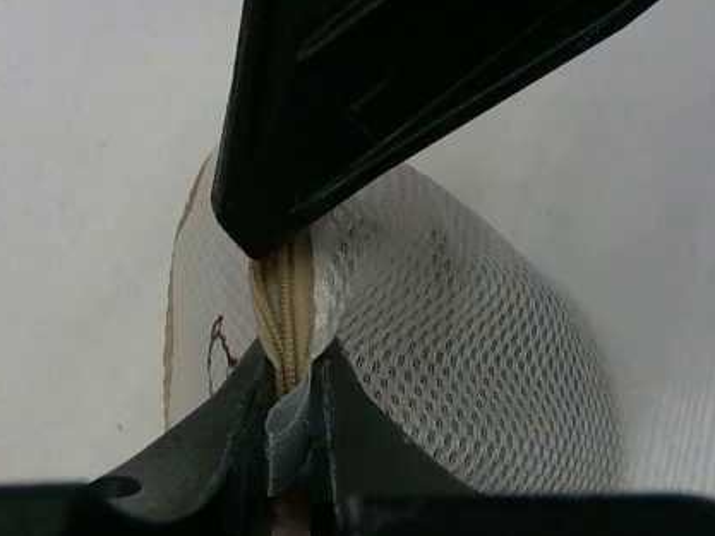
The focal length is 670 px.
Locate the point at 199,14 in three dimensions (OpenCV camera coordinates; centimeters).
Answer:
(-10.6, -17.0, 43.8)

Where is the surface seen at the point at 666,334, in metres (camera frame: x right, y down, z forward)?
(0.135, 0.029, 0.294)

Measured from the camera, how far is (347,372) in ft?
0.390

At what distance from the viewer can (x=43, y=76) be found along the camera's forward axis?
0.433 metres

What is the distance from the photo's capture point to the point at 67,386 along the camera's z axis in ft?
1.065

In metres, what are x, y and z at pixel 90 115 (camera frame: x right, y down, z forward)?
(-0.167, -0.095, 0.409)

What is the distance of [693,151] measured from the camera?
1.093 feet

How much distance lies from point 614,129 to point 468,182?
0.268 ft

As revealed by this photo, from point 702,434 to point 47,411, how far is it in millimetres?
292

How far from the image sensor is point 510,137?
1.160ft

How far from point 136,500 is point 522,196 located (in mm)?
296

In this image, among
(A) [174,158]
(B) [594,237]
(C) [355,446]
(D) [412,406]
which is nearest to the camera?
(C) [355,446]

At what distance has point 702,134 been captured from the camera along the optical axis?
337 mm

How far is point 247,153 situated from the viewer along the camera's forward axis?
117 millimetres

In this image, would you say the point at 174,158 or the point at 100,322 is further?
the point at 174,158

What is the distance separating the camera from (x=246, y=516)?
0.296 feet

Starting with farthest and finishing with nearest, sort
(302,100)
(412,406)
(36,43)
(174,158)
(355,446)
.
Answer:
(36,43)
(174,158)
(412,406)
(302,100)
(355,446)

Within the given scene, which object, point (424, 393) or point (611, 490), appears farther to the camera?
point (611, 490)

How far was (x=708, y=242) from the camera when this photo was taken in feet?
1.017

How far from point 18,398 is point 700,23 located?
415 mm

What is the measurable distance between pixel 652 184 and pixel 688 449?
12.8cm

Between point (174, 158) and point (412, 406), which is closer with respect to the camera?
point (412, 406)
